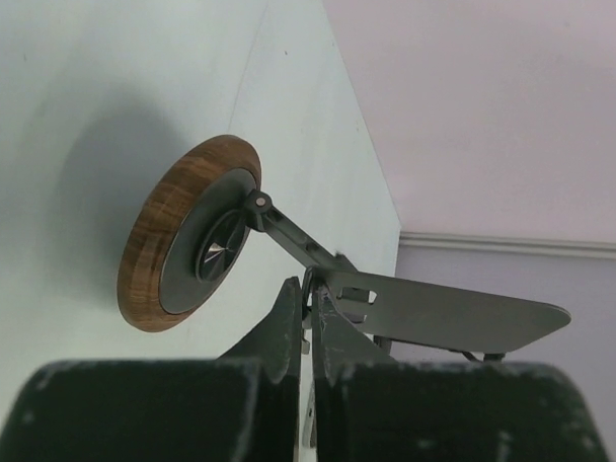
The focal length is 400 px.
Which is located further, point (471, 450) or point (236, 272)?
point (236, 272)

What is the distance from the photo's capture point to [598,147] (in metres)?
0.51

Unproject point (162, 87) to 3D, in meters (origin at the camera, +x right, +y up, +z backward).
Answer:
(-0.078, 0.076, -0.211)

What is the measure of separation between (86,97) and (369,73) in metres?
0.36

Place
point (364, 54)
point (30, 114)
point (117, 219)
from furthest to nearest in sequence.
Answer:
point (364, 54) → point (117, 219) → point (30, 114)

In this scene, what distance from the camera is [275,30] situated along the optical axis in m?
0.33

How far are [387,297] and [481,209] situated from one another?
0.64 metres

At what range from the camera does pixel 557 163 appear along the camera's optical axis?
1.826ft

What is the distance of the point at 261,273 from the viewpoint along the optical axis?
12.75 inches

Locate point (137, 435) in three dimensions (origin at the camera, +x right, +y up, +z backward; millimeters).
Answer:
(-13, -16, -30)

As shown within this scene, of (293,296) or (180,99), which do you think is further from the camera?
(180,99)

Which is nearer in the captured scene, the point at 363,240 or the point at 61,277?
the point at 61,277

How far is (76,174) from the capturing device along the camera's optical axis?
16.8cm

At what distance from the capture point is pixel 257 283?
1.041 feet

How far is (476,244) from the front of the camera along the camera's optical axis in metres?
0.88

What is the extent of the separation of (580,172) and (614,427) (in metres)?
0.50

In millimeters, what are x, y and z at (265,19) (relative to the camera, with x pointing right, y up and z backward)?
(-33, 166, -310)

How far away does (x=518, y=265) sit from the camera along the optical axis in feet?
2.83

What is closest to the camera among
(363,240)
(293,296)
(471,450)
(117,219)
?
(471,450)

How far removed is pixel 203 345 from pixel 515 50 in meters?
0.40

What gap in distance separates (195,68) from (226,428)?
0.794ft

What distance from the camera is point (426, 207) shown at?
0.77 m

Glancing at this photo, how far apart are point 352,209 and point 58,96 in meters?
0.43
